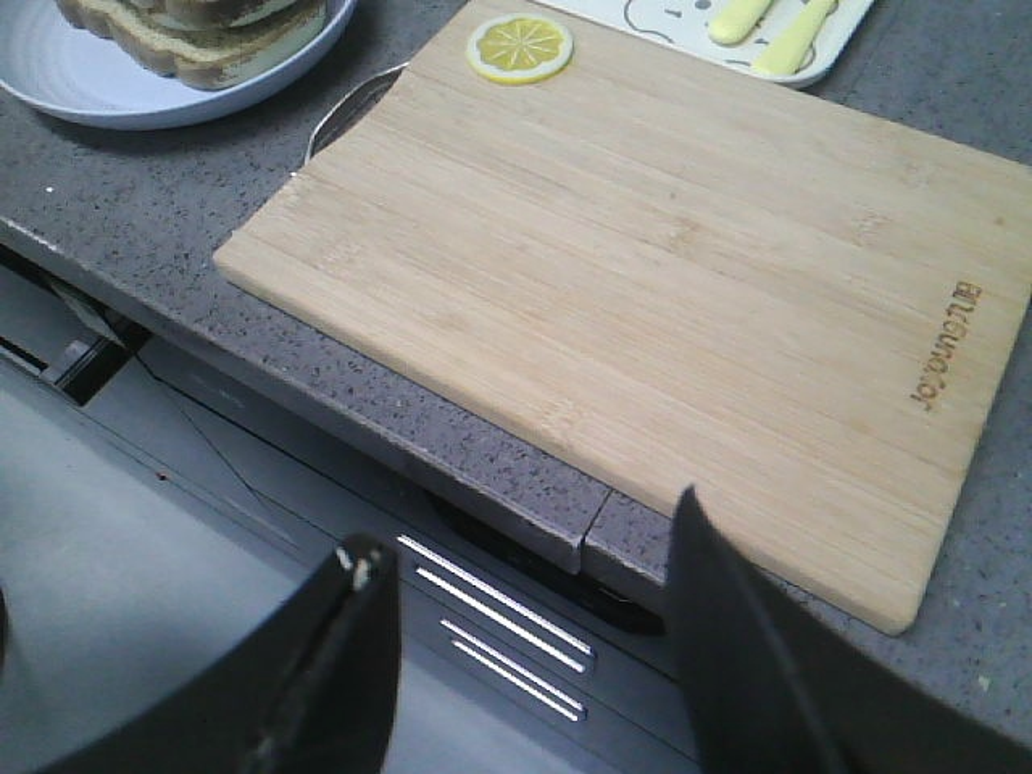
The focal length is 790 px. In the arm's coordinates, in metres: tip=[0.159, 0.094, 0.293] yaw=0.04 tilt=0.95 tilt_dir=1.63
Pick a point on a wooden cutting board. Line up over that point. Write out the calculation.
Wooden cutting board: at (689, 273)
Going straight down, the gripper lands at: (554, 760)
Gap right in the picture ~ 0.070 m
Gap up in the picture ~ 0.193 m
Picture right, in the arm's axes = (cos(yaw), sin(yaw)) = (cos(0.04), sin(0.04)) = (0.999, 0.040)
Picture up, in the arm's axes = (-sin(yaw), cos(yaw)) = (-0.040, 0.999)
Move = gap right * picture right + gap up * picture up = 0.070 * (0.999, 0.040) + 0.193 * (-0.040, 0.999) = (0.062, 0.196) m
Goal = tip + move = (0.159, 0.094) + (0.062, 0.196) = (0.221, 0.290) m
Distance to move = sqrt(0.062**2 + 0.196**2) = 0.206 m
Lined up before moving (within 0.02 m)? 0.206 >= 0.02, so no
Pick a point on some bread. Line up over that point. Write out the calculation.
Bread: at (202, 57)
Going straight down, the gripper lands at: (554, 760)
Gap right in the picture ~ -0.177 m
Gap up in the picture ~ 0.351 m
Picture right, in the arm's axes = (cos(yaw), sin(yaw)) = (cos(0.04), sin(0.04)) = (0.999, 0.040)
Picture up, in the arm's axes = (-sin(yaw), cos(yaw)) = (-0.040, 0.999)
Move = gap right * picture right + gap up * picture up = -0.177 * (0.999, 0.040) + 0.351 * (-0.040, 0.999) = (-0.191, 0.344) m
Goal = tip + move = (0.159, 0.094) + (-0.191, 0.344) = (-0.032, 0.438) m
Distance to move = sqrt((-0.191)**2 + 0.344**2) = 0.393 m
Lined up before moving (within 0.02 m)? 0.393 >= 0.02, so no
